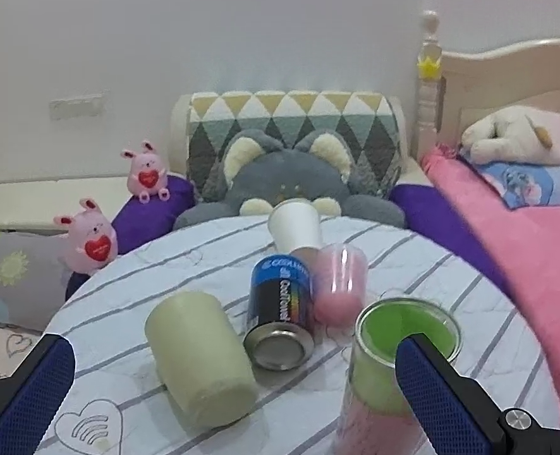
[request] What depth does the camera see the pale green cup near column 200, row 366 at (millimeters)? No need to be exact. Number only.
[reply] 279
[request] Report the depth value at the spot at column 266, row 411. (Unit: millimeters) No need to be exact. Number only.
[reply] 307
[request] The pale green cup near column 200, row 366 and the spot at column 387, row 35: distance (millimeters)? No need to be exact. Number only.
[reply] 1224
